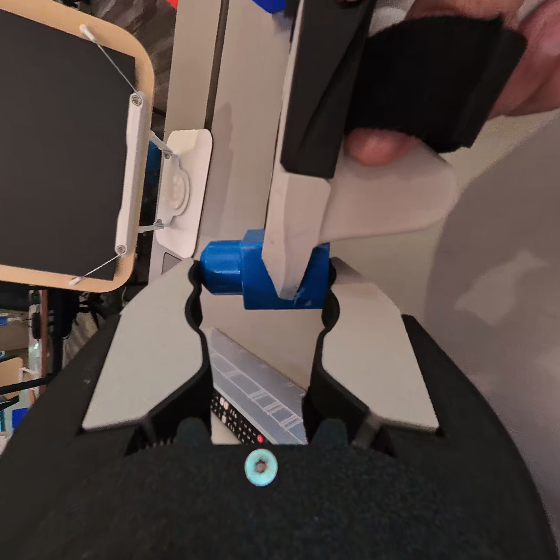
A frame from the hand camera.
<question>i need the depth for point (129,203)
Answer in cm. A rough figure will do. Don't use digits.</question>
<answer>Thirty-five centimetres</answer>
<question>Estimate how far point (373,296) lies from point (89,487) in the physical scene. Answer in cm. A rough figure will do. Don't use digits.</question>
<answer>Nine centimetres</answer>
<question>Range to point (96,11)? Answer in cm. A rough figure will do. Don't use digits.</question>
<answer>Two hundred ninety-one centimetres</answer>
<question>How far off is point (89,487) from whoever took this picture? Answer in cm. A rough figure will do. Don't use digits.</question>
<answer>Four centimetres</answer>
